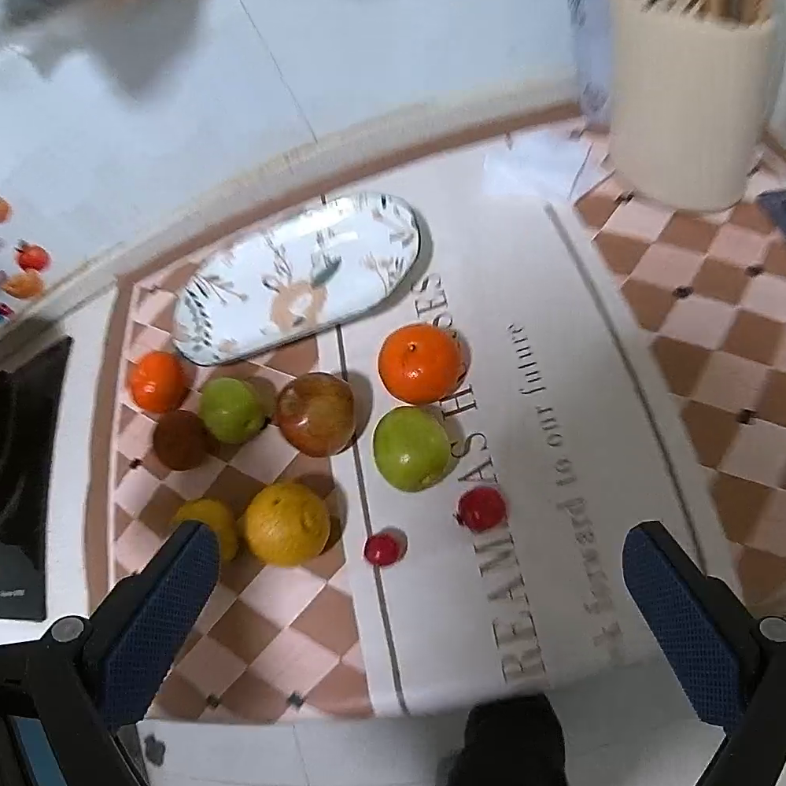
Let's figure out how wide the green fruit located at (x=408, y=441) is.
Probably around 5.3 centimetres.
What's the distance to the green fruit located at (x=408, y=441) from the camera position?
I'd say 33.2 centimetres.
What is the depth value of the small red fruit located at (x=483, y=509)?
Roughly 31.9 centimetres.
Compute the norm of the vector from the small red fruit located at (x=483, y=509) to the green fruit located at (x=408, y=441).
Somewhere around 6.9 centimetres.
